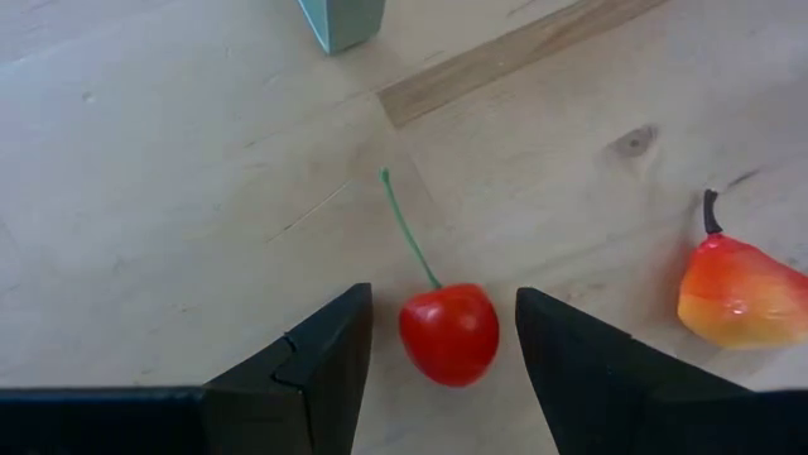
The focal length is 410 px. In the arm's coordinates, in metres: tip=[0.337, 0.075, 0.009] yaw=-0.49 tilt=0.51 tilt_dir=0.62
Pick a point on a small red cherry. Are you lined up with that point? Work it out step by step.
Small red cherry: pixel (450, 331)
Spot straight below the gripper: (445, 302)
Error right in the picture: about -0.004 m
Error up in the picture: about -0.005 m
Picture right, in the arm's axes = (cos(yaw), sin(yaw)) = (cos(-0.49), sin(-0.49)) = (0.882, -0.471)
Picture up, in the arm's axes = (-sin(yaw), cos(yaw)) = (0.471, 0.882)
Move = error right * picture right + error up * picture up = -0.004 * (0.882, -0.471) + (-0.005) * (0.471, 0.882) = (-0.006, -0.003) m
New position = tip + move = (0.337, 0.075) + (-0.006, -0.003) = (0.331, 0.072) m
Length of the move = sqrt((-0.006)^2 + (-0.003)^2) = 0.007 m
Lined up (within 0.02 m)? 0.007 < 0.02, so yes
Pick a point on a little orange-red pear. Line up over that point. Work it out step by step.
Little orange-red pear: pixel (741, 293)
Spot straight below the gripper: (445, 302)
Error right in the picture: about 0.075 m
Error up in the picture: about 0.002 m
Picture right, in the arm's axes = (cos(yaw), sin(yaw)) = (cos(-0.49), sin(-0.49)) = (0.882, -0.471)
Picture up, in the arm's axes = (-sin(yaw), cos(yaw)) = (0.471, 0.882)
Move = error right * picture right + error up * picture up = 0.075 * (0.882, -0.471) + 0.002 * (0.471, 0.882) = (0.067, -0.034) m
New position = tip + move = (0.337, 0.075) + (0.067, -0.034) = (0.404, 0.041) m
Length of the move = sqrt(0.067^2 + (-0.034)^2) = 0.075 m
Lined up to begin with (within 0.02 m)? 0.075 >= 0.02, so no
